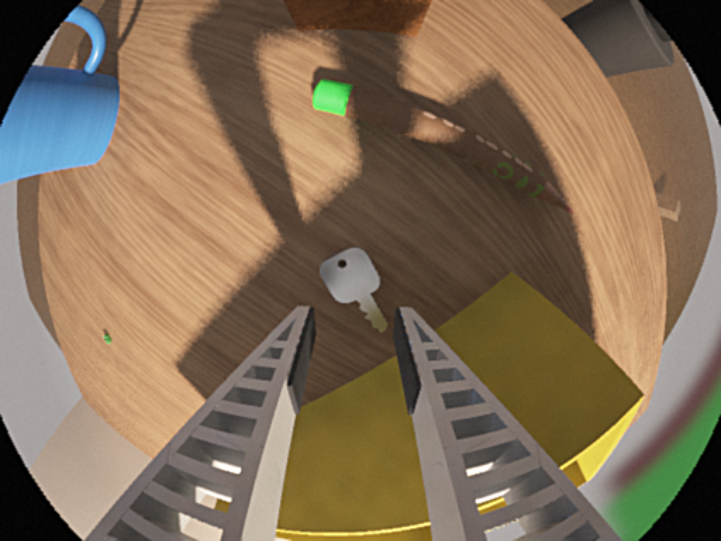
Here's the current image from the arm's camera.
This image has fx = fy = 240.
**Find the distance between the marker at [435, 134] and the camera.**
approx. 7.5 centimeters

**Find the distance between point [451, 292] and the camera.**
approx. 11.2 centimeters

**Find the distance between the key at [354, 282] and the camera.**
approx. 10.7 centimeters

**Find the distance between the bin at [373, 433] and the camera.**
approx. 9.1 centimeters

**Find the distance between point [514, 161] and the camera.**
approx. 7.7 centimeters

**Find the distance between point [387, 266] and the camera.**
approx. 10.8 centimeters

